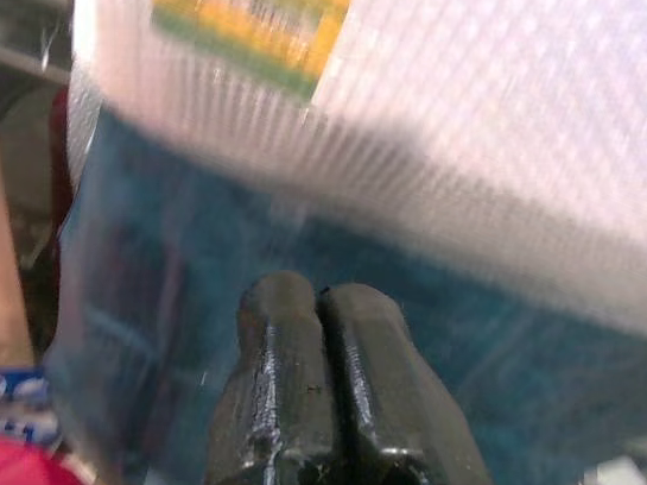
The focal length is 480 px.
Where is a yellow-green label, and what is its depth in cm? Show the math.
Pixel: (247, 14)
Opposite edges: (172, 32), (338, 32)
Span in the image = 338 - 172 = 166 px
Physical span ≈ 7.4 cm
Distance = focal length * physical span / span in the image = 480 * 7.4 / 166 = 21.4 cm
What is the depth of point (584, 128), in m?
0.203
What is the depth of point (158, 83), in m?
0.236
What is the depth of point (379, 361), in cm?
6.7
